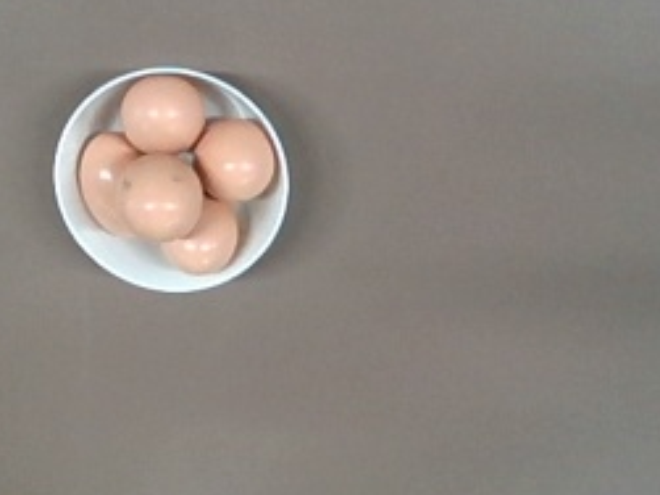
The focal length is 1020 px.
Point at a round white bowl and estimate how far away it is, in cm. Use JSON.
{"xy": [138, 261], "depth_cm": 54.6}
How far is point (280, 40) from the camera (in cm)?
53.7
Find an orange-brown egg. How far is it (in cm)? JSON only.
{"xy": [161, 104], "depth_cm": 50.0}
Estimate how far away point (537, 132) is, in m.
0.549
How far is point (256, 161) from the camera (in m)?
0.509
